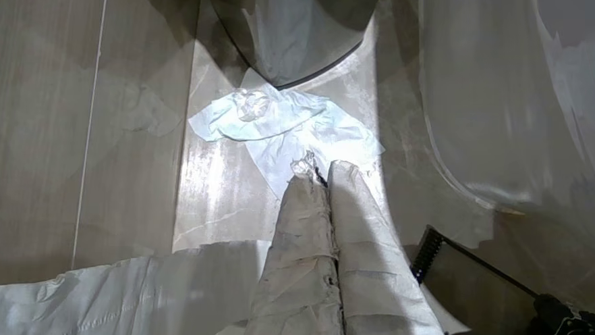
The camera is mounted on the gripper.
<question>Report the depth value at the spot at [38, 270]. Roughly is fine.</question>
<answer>29 centimeters.</answer>
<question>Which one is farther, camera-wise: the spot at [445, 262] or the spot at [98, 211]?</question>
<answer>The spot at [445, 262].</answer>
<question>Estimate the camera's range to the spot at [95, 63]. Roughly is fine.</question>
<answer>35 centimeters.</answer>
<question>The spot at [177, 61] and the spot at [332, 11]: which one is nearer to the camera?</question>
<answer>The spot at [332, 11].</answer>
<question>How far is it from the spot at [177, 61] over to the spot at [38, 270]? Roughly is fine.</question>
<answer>35 centimeters.</answer>
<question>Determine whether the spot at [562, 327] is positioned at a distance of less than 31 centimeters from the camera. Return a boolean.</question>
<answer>False</answer>
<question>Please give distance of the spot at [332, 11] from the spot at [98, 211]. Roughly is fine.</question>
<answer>29 centimeters.</answer>
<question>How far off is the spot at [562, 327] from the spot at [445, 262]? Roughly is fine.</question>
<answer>18 centimeters.</answer>
